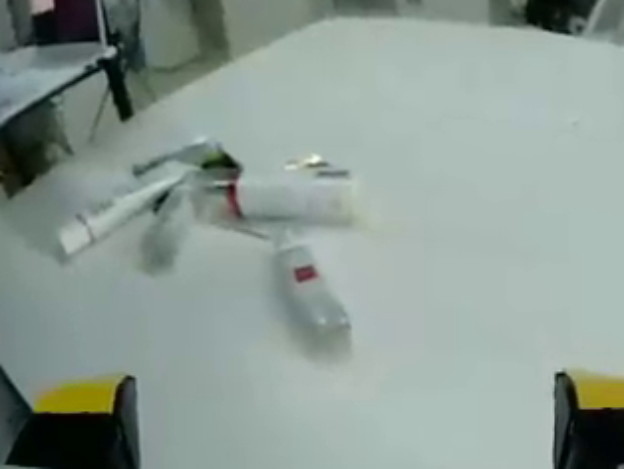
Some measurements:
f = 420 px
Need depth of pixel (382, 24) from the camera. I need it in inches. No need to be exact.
About 40 in from the camera.
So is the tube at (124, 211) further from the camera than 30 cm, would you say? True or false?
True
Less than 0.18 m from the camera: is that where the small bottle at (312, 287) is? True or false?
False
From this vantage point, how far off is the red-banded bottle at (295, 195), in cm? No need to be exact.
That's 38 cm.
